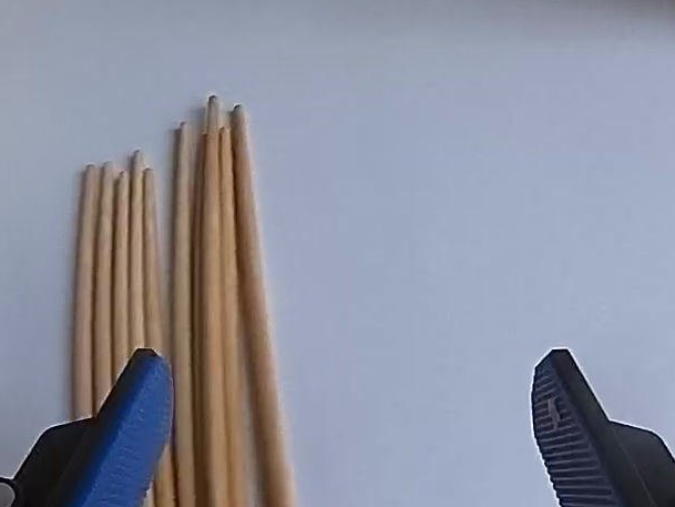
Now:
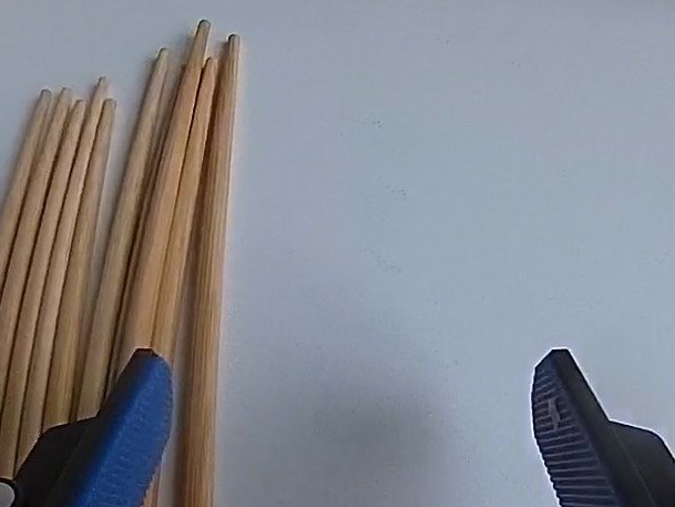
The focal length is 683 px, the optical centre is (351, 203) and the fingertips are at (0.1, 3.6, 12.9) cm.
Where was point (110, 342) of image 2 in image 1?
[191, 382]
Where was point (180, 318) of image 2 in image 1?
[241, 357]
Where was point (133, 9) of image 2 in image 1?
[139, 84]
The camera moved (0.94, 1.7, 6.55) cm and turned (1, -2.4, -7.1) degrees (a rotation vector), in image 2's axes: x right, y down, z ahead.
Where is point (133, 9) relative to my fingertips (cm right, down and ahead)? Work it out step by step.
Match in image 1: (139, 84)
Lens distortion: too large to triangulate
Depth ≈ 26.0 cm
Right of the camera ≈ -8.9 cm
Down from the camera ≈ -7.9 cm
From the fingertips = (right, down, depth) − fingertips = (-8.9, -7.9, 26.0) − (0.1, 3.6, 12.9) = (-9.0, -11.5, 13.1) cm
Would the fingertips close on that exact spot? no
